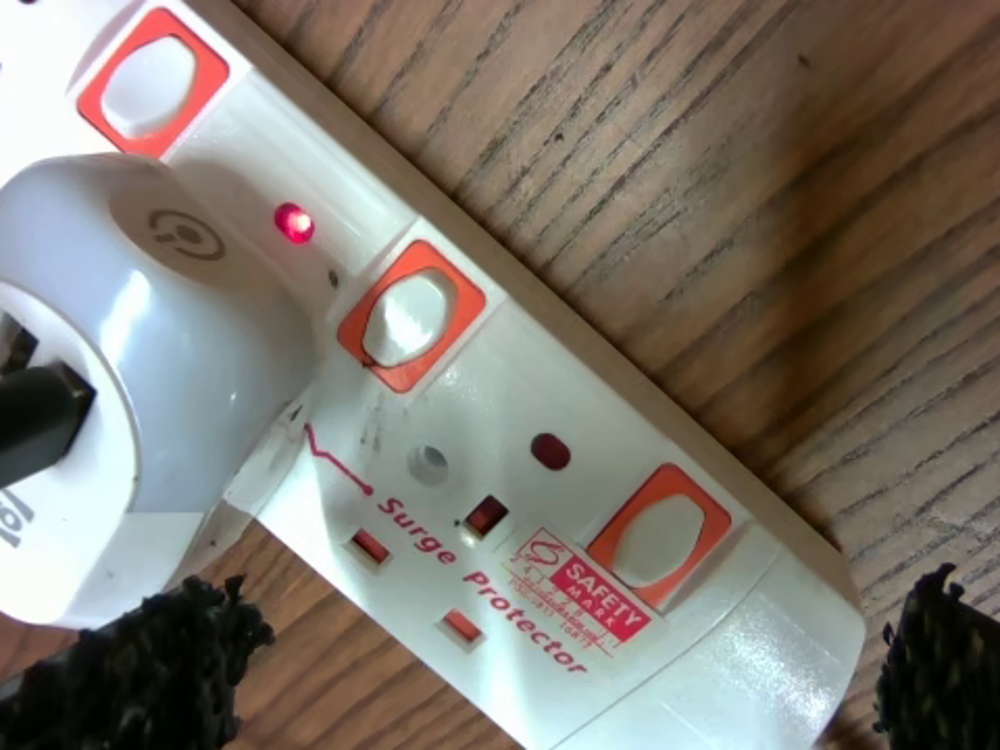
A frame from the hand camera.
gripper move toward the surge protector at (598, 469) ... Right: 0.5 cm, up: 1.0 cm, forward: 2.3 cm.
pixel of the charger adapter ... (119, 376)
